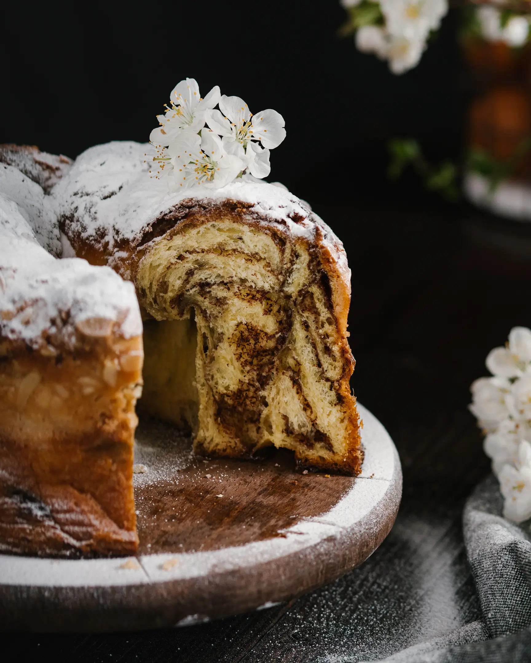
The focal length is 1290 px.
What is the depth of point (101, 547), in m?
0.519
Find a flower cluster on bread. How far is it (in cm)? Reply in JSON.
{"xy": [213, 138], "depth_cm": 56.2}
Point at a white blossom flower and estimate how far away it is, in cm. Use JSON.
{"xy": [247, 132], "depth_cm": 56.9}
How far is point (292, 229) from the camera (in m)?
0.567
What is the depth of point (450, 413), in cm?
78.9
